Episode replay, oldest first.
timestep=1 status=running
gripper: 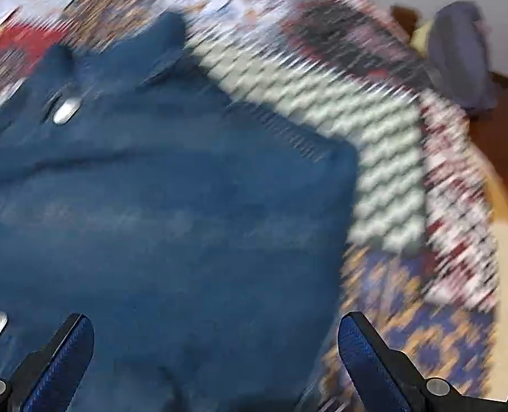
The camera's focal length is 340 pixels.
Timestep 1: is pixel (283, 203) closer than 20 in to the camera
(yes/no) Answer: yes
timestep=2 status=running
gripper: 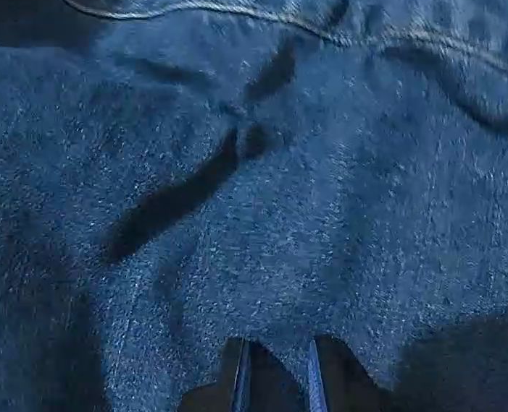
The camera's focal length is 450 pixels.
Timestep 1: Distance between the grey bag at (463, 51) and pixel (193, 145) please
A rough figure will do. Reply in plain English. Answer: It's about 51 in.
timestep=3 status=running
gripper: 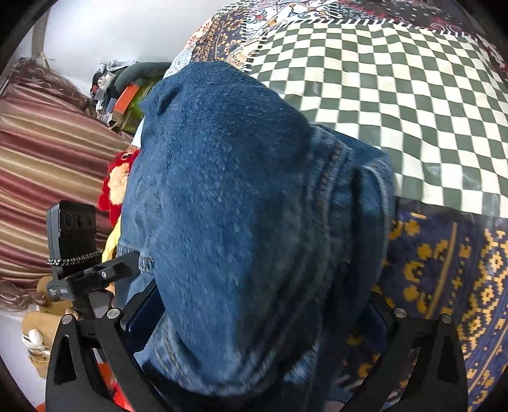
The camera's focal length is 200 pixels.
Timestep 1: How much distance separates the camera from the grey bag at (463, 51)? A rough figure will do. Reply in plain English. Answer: 42 in.
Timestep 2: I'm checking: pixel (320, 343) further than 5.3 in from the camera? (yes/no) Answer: no
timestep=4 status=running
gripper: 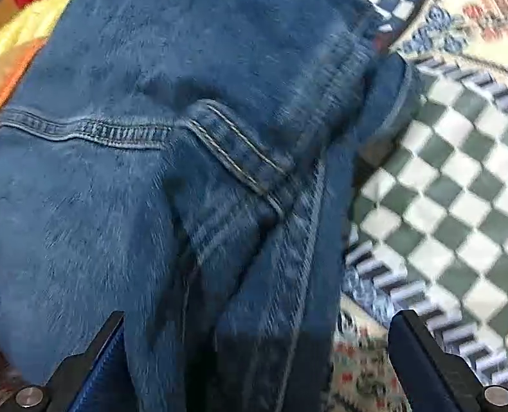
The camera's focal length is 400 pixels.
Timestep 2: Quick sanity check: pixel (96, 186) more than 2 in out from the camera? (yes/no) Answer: yes
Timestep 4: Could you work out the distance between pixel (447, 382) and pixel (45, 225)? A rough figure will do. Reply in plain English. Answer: That's roughly 6 in.
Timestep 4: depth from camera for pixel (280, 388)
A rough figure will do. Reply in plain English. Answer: That's 5 in.
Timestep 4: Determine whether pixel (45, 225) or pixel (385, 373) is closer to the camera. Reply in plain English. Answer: That's pixel (385, 373).
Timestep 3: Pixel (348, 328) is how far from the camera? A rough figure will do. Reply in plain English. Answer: Depth: 3 in.
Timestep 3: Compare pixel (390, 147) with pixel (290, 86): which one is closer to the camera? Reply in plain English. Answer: Pixel (390, 147) is the nearer one.
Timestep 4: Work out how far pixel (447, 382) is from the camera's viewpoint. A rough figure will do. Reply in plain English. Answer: That's 3 in.
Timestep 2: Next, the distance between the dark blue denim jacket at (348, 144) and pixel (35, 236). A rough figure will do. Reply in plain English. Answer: The distance is about 4 in.
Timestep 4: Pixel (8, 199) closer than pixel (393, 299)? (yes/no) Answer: no
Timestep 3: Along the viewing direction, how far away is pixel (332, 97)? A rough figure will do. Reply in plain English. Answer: About 5 in.
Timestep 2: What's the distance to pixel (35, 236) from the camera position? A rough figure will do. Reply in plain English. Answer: Around 5 in.
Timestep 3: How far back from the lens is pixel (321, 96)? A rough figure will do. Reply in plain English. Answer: Estimated at 5 in.
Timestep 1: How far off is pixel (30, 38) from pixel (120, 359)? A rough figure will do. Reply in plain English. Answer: 22 in
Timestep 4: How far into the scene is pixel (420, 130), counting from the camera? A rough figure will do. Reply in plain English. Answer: The camera is 7 in from pixel (420, 130).
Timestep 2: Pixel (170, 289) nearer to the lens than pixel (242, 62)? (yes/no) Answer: yes
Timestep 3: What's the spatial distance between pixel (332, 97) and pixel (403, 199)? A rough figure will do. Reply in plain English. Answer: It comes to 3 in.
